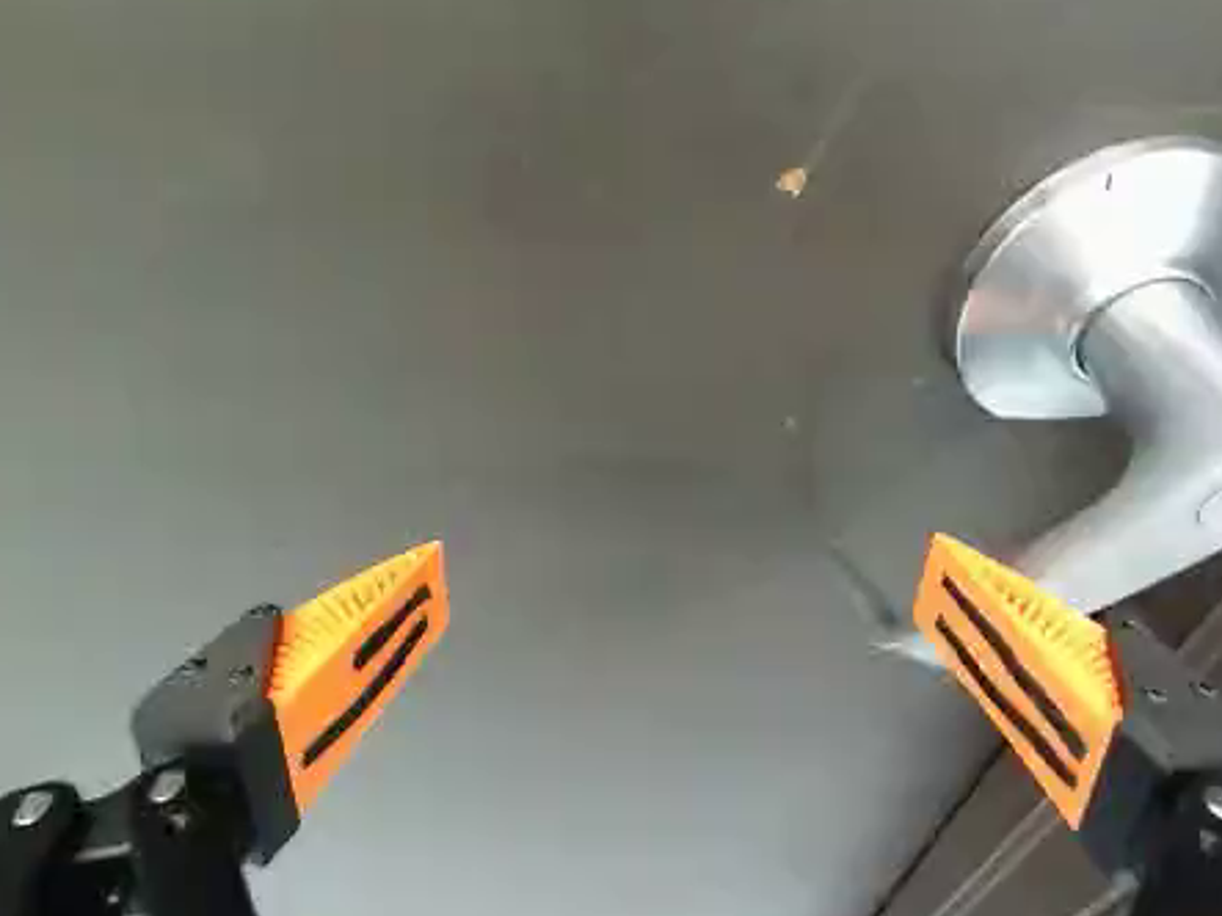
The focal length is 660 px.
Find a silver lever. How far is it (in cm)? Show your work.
Position in the image: (1124, 293)
Opposite edges: (1084, 158), (1201, 558)
Size in pixels = √((1201 - 1084)² + (558 - 158)²) = 417 px
True size ≈ 9.6 cm
Depth = focal length · true size / size in pixels = 660 · 9.6 / 417 = 15.2 cm
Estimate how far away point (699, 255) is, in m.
0.17
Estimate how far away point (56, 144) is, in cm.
15.8
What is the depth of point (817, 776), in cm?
36.2
